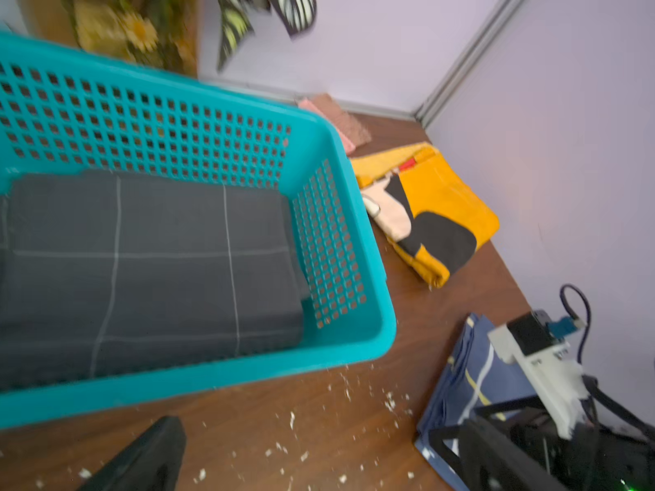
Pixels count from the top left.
Question: Compute the x-y correction (end-effector frame, no approach) needed to point the gripper at the basket near (34,106).
A. 24cm to the right, 9cm up B. 24cm to the right, 9cm down C. 24cm to the left, 9cm down D. 24cm to the left, 9cm up
Answer: D

Question: Does the TCP fall short of the basket near (34,106) after 30cm along its heading?
A. No B. Yes
Answer: A

Question: How far sideways must you move the gripper to be aligned with the blue cloth near (474,367)?
A. 21cm to the right B. 21cm to the left
Answer: A

Question: fingertips to the blue cloth near (474,367), forward component along the tool axis only?
A. 31cm B. 14cm C. 9cm D. 21cm
Answer: D

